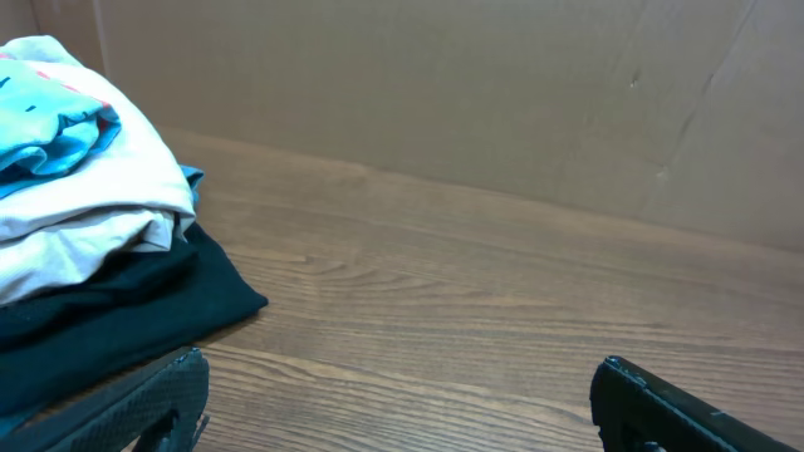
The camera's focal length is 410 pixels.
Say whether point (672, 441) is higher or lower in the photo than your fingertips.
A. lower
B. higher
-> A
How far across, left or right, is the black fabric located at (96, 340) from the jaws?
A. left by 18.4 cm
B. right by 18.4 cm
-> A
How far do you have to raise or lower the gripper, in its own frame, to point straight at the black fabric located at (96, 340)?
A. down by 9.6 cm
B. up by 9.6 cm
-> A
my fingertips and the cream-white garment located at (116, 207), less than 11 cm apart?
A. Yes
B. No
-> B
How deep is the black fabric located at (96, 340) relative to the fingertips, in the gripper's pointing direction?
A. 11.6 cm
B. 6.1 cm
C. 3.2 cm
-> A
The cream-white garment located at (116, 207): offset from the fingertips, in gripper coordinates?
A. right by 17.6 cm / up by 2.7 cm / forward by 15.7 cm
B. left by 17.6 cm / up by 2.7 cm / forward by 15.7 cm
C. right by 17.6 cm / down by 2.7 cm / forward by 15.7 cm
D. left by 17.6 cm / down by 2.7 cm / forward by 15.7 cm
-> D
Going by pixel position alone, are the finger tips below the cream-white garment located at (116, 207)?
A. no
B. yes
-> B
